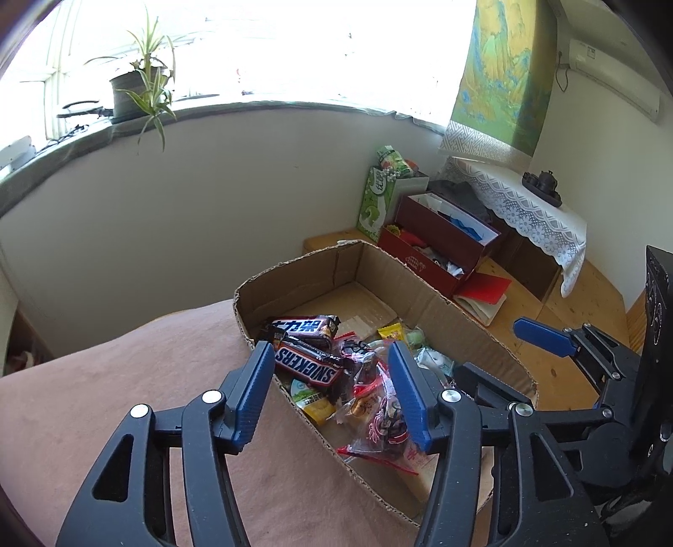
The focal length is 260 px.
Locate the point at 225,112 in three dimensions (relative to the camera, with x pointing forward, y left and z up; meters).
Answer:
(0.443, 0.232, 0.364)

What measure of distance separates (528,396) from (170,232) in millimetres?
717

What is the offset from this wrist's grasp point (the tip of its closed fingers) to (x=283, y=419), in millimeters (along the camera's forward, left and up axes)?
(62, 41, -83)

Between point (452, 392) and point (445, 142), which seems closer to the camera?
point (452, 392)

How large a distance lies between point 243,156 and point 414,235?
550mm

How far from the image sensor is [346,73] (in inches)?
46.29

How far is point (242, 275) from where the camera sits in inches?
30.07

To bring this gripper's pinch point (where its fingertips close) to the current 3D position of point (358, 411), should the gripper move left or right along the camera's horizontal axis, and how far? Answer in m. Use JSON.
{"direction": "right", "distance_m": 0.019}

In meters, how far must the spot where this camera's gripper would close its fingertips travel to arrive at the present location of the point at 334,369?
0.08

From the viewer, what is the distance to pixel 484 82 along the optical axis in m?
0.72

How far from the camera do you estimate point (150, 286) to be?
579 millimetres

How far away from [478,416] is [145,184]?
63.4 cm

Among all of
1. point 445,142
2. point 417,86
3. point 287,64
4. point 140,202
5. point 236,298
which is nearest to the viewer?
point 236,298

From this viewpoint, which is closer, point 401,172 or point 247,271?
point 401,172

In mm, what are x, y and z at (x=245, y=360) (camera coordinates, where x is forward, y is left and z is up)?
(229, 82, -77)

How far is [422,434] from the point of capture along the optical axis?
0.217ft

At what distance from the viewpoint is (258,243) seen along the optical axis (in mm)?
728

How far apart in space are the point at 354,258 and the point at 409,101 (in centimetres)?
185.1

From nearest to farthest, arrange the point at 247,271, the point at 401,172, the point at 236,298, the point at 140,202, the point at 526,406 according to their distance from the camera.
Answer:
the point at 526,406 → the point at 236,298 → the point at 140,202 → the point at 401,172 → the point at 247,271

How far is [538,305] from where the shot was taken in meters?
0.76

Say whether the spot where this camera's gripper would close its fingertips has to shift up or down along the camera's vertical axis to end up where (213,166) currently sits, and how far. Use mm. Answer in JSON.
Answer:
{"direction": "up", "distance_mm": 294}

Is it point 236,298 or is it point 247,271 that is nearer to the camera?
point 236,298

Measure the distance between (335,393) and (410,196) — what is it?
717mm

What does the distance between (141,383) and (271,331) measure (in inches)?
5.71

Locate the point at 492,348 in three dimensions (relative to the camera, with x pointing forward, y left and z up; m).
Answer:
(0.205, -0.152, -0.065)

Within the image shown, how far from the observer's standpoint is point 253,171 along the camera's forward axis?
0.58 m

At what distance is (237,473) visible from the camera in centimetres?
14.9
